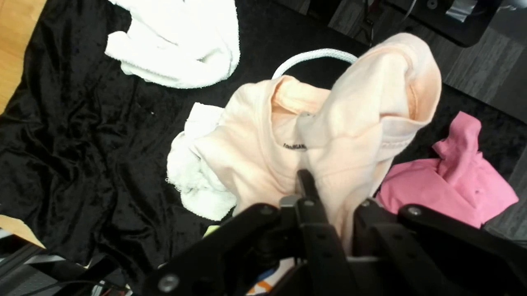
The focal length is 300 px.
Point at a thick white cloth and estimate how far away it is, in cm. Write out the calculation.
Position in the image: (176, 48)
Edges: (107, 44), (239, 44)
Span in the image = 239 - 107 = 132 px
Real span ≈ 22.6 cm
Distance from the camera = focal length * real span / span in the image = 300 * 22.6 / 132 = 51.4 cm
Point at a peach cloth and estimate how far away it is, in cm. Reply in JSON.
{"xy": [295, 126], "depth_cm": 17.0}
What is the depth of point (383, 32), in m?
1.473
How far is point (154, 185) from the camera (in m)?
0.559
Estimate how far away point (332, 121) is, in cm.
14.4
